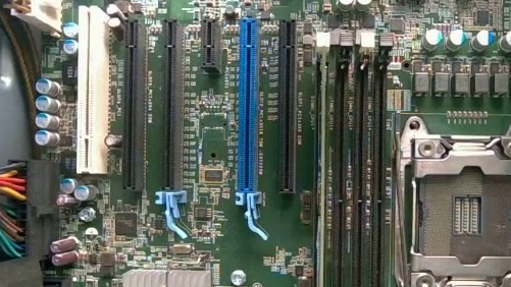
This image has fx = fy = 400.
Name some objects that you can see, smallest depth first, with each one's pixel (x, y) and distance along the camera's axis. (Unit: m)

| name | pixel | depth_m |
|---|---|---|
| blue expansion slot | [247, 195] | 0.205 |
| white expansion slot | [93, 61] | 0.207 |
| black expansion slot | [288, 65] | 0.210 |
| cylindrical capacitor | [456, 38] | 0.210 |
| black expansion slot | [172, 30] | 0.210 |
| black expansion slot | [135, 87] | 0.211 |
| cylindrical capacitor | [431, 39] | 0.211 |
| cylindrical capacitor | [43, 137] | 0.213 |
| cylindrical capacitor | [43, 103] | 0.213 |
| cylindrical capacitor | [48, 87] | 0.213 |
| cylindrical capacitor | [84, 192] | 0.213 |
| cylindrical capacitor | [48, 121] | 0.213 |
| cylindrical capacitor | [68, 257] | 0.216 |

